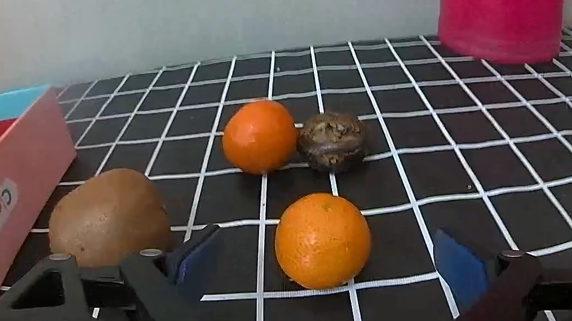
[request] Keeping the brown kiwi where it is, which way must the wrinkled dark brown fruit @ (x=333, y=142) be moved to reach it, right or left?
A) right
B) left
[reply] B)
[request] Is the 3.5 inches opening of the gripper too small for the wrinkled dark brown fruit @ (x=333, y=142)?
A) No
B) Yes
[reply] A)
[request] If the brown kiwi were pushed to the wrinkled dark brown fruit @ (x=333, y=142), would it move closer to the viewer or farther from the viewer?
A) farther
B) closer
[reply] A)
